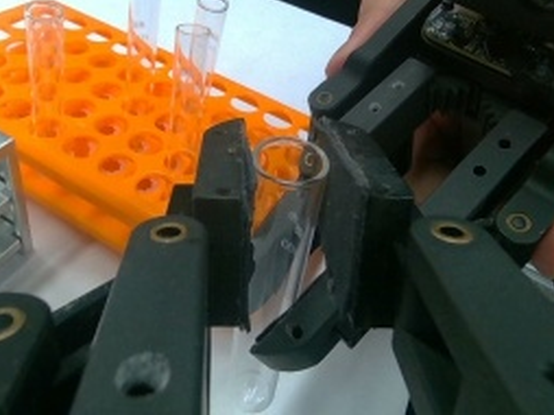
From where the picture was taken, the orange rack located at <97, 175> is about 21.9 cm away.
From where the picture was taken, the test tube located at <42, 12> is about 19.5 cm away.
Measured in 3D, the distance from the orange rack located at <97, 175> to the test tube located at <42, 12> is 7.5 cm.
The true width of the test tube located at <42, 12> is 1.5 cm.
